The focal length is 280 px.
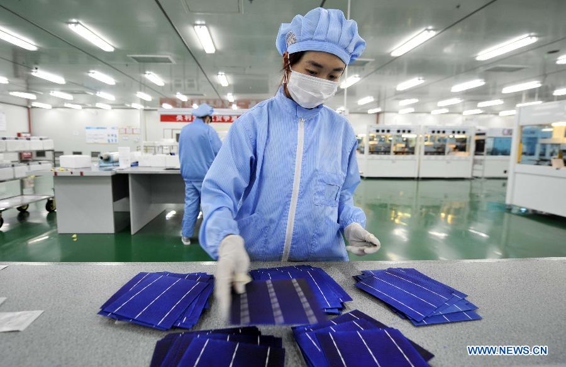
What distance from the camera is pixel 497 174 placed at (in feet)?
37.2

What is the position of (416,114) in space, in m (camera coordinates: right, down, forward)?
(7.73, -4.04, 16.42)

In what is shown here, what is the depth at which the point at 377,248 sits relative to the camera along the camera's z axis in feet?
3.36

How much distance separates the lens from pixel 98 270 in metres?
1.03

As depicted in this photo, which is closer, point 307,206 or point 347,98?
point 307,206

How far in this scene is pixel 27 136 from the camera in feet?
34.7

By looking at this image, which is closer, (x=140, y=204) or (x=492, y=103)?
(x=140, y=204)

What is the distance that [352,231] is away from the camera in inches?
43.2

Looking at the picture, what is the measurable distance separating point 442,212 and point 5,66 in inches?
453

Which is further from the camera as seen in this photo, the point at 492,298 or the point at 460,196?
the point at 460,196

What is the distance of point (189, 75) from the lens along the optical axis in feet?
27.8

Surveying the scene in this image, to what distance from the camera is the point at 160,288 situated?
848 mm

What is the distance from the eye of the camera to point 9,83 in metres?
9.55

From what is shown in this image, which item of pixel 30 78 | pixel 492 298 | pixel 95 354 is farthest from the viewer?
pixel 30 78

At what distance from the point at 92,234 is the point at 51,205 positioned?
1955 mm

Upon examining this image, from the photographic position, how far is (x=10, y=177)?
5637 mm

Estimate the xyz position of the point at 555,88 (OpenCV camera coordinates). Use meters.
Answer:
(9.47, -3.31, 9.81)

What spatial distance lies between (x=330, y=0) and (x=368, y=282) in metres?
4.63

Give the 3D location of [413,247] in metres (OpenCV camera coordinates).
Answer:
(1.71, 0.84, 3.70)

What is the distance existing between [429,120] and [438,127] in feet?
21.8

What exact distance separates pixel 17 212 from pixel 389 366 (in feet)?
22.0

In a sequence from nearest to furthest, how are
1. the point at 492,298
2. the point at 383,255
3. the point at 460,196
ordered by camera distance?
the point at 492,298 → the point at 383,255 → the point at 460,196

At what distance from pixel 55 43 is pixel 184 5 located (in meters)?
3.80
